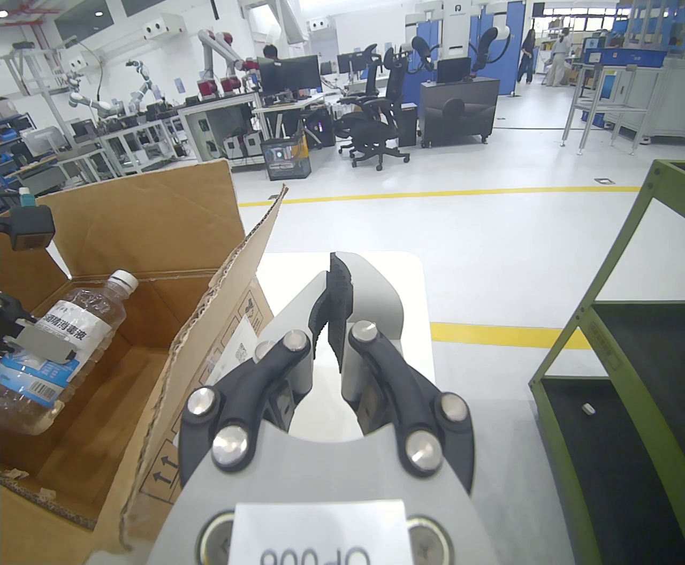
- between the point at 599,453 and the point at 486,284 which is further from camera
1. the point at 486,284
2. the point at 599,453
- 1. the point at 486,284
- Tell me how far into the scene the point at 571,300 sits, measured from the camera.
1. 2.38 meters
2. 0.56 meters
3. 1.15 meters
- 3. 1.15 meters
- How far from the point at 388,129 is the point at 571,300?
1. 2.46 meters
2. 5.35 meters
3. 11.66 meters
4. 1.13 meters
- 1. 2.46 meters
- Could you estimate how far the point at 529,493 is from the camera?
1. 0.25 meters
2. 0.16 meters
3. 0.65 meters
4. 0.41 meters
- 3. 0.65 meters
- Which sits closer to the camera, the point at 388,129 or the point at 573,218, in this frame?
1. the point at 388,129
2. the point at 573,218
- 2. the point at 573,218
